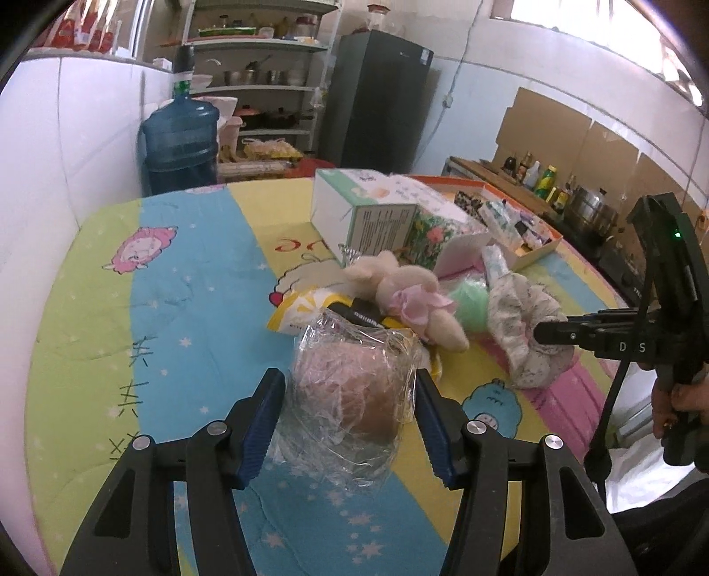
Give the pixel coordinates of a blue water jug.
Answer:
[182,142]

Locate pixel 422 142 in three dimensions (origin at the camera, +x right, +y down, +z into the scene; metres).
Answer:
(0.619, -1.377, 1.997)

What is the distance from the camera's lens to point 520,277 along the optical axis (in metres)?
0.201

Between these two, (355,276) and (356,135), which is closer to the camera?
(355,276)

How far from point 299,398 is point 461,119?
7.307 feet

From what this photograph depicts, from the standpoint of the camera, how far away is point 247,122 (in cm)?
151.8

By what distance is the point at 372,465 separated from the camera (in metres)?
0.089

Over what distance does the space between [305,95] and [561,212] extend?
1.964m

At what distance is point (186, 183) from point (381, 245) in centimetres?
82.1

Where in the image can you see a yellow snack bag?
[310,310]

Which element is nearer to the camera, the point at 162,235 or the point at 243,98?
the point at 162,235

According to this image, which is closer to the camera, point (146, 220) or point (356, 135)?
point (146, 220)

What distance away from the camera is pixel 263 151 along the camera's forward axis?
1.179 m

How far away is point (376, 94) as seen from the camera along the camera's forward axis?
4.974 ft

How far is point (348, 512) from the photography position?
4.44 inches

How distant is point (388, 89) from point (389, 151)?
55.0cm

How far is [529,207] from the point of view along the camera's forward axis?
3.029 ft

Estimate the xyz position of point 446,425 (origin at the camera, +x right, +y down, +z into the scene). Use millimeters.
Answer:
(31, 39, 77)

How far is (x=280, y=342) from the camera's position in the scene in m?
0.182

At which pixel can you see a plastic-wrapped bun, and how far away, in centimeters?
[350, 390], 9.1 centimeters
